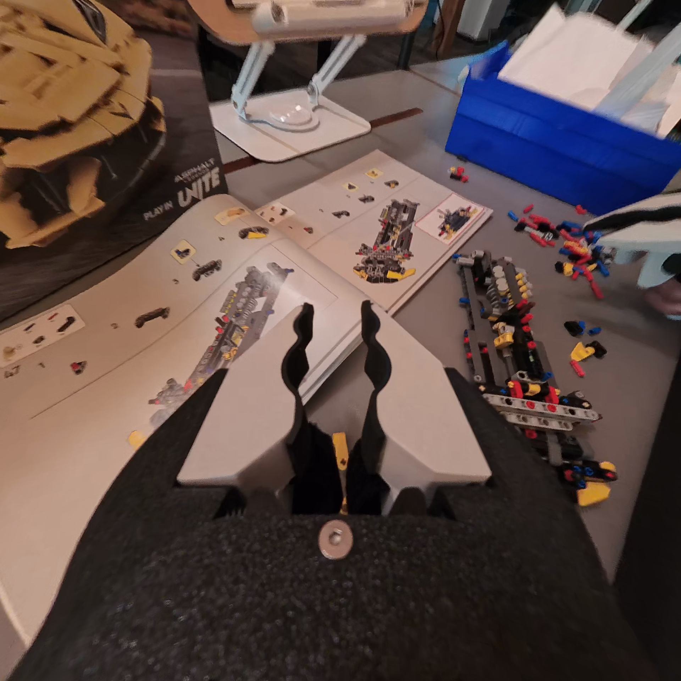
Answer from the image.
(1) From the point at [183, 465], how far is the point at [390, 337]? In centimeters, please.
Solution: about 7.8 cm
(2) In terms of distance to the camera, which is greater: the point at [182, 409] or the point at [390, 337]?
Solution: the point at [390, 337]
(3) For this image, is the point at [183, 465] less than 11 cm away from the camera? (Y/N)
Solution: Y
(4) How distant is the point at [460, 43] from the point at [150, 479]? In centimeters, please.
Solution: about 561.8 cm
(5) Compute the depth difference, the point at [460, 43] minus the point at [562, 138]. In centimeters, please.
Solution: about 337.0 cm
(6) From this vantage point, how far off is the point at [150, 479]? In centimeters, please.
Solution: about 6.3 cm
(7) What's the depth to the point at [430, 431]? In centimeters, please.
Solution: about 7.4 cm
